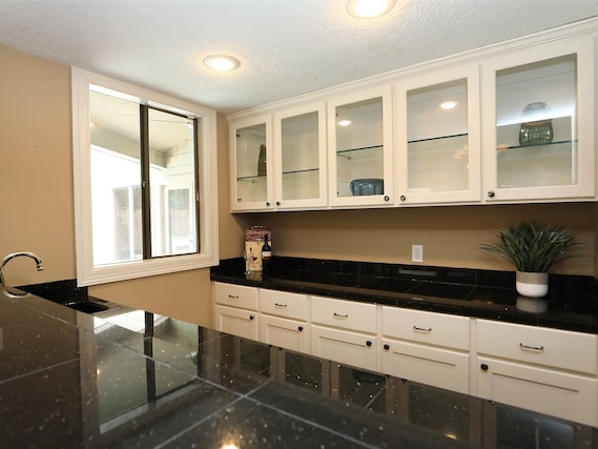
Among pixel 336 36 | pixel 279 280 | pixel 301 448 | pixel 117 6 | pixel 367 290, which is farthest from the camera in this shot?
pixel 279 280

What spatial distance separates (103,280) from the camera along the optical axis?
196cm

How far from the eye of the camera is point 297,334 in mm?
2131

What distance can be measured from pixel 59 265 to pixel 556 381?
245 cm

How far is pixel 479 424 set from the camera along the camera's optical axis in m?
0.56

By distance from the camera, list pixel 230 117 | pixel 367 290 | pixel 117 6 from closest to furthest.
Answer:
pixel 117 6, pixel 367 290, pixel 230 117

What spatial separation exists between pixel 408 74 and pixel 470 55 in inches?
12.7

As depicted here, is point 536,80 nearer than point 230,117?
Yes

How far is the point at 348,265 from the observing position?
2572mm

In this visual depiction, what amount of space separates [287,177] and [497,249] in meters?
1.46

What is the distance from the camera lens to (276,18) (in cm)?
144

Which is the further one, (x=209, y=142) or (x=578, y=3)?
(x=209, y=142)

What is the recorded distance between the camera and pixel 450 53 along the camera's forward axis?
178cm

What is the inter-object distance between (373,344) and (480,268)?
84cm

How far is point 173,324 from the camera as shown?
1268 mm

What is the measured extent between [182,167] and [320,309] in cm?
154

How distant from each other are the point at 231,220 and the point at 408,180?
4.91ft

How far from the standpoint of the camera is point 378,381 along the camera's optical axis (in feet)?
2.43

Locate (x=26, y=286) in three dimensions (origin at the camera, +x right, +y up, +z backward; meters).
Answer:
(-1.39, -0.32, -1.68)

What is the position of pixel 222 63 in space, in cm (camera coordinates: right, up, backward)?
(-42, 89, -183)

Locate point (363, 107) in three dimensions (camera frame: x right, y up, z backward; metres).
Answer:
(0.42, 0.77, -2.20)

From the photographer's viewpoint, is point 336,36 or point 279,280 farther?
point 279,280

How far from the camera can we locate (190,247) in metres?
2.64
